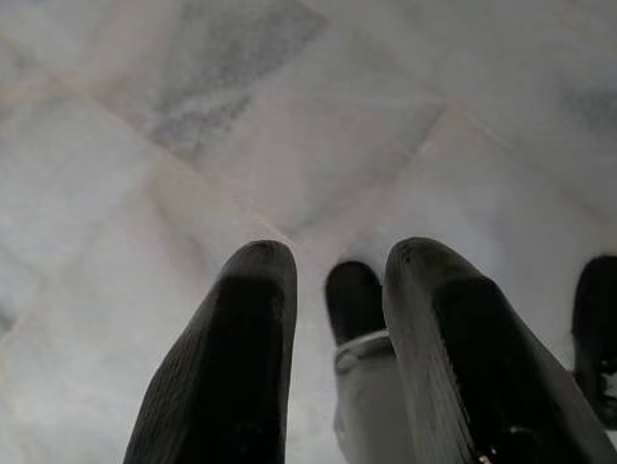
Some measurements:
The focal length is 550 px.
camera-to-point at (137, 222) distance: 67.7 centimetres
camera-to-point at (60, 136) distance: 69.0 centimetres
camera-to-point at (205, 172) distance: 66.7 centimetres
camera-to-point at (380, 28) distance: 64.3 centimetres
